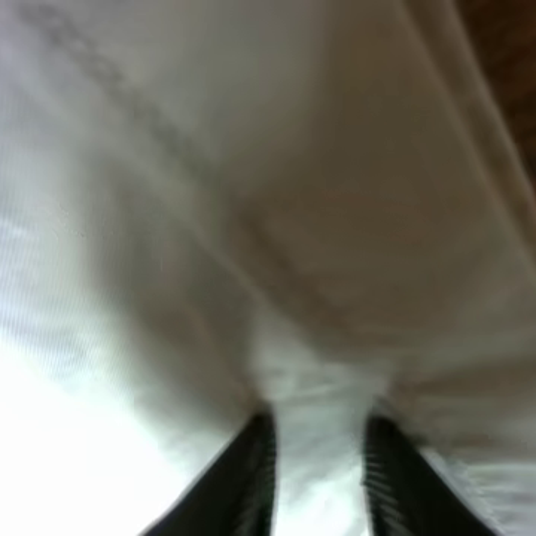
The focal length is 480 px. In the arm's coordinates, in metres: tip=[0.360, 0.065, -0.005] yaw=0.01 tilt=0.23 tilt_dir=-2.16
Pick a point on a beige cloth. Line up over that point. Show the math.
Beige cloth: at (194, 221)
Where the gripper would land: (320, 433)
Gap right in the image ≈ -0.020 m
Gap up in the image ≈ 0.046 m
Image right, in the arm's axes = (cos(yaw), sin(yaw)) = (cos(0.01), sin(0.01)) = (1.000, 0.010)
Image up, in the arm's axes = (-sin(yaw), cos(yaw)) = (-0.010, 1.000)
Move = gap right × image right + gap up × image up = -0.020 × (1.000, 0.010) + 0.046 × (-0.010, 1.000) = (-0.020, 0.046) m
Target = tip + move = (0.360, 0.065) + (-0.020, 0.046) = (0.340, 0.111) m
Length of the move = √((-0.020)² + 0.046²) = 0.050 m
Lined up before the move (within 0.02 m)? 0.050 ≥ 0.02, so no
